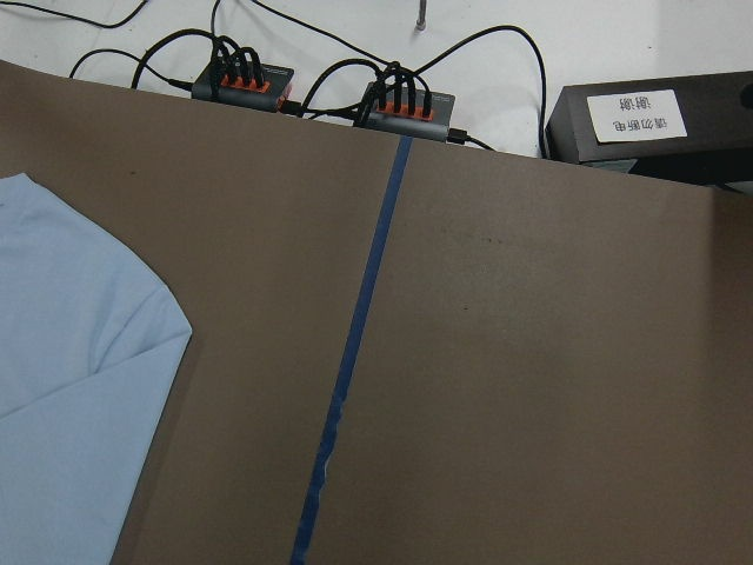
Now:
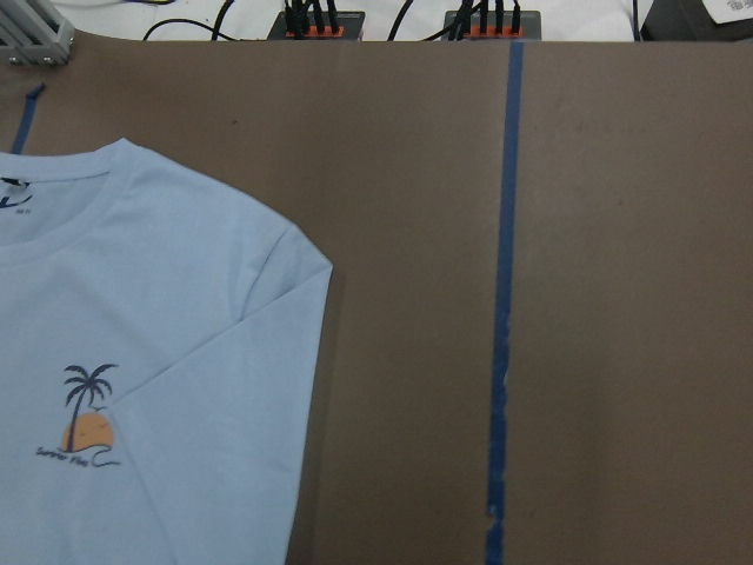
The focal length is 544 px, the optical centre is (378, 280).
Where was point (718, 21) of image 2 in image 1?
[601, 140]
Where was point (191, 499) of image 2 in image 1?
[18, 538]
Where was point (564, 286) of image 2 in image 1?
[399, 381]
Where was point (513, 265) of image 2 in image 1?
[358, 354]
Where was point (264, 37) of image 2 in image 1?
[194, 78]
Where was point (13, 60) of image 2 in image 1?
out of view
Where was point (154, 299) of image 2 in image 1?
[21, 338]
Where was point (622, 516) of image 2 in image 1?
out of view
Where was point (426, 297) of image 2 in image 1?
[273, 373]
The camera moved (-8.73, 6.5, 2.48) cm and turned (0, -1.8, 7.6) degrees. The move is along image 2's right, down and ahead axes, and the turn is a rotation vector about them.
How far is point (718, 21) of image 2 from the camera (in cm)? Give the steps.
Same point in image 1: (601, 140)
Lens distortion: small
With the camera's turn undone = (601, 140) rotated by (0, 1.8, -7.6) degrees = (600, 108)
Parallax in x = 600 - 718 = -118 px
Pixels from centre = 600 - 378 = 222 px
Depth = (focal length * move right - pixels from centre * move ahead) / parallax = (544 * (-8.73) - 222 * 2.48) / (-118) = (-4749.12 - 550.56) / (-118) = -5299.68 / (-118) = 44.9 cm
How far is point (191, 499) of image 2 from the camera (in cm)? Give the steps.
Same point in image 1: (18, 538)
Lens distortion: small
With the camera's turn undone = (18, 538) rotated by (0, 1.8, -7.6) degrees = (78, 577)
Parallax in x = 78 - 191 = -113 px
Pixels from centre = 78 - 378 = -300 px
Depth = (focal length * move right - pixels from centre * move ahead) / parallax = (544 * (-8.73) - (-300) * 2.48) / (-113) = (-4749.12 - (-744)) / (-113) = -4005.12 / (-113) = 35.4 cm
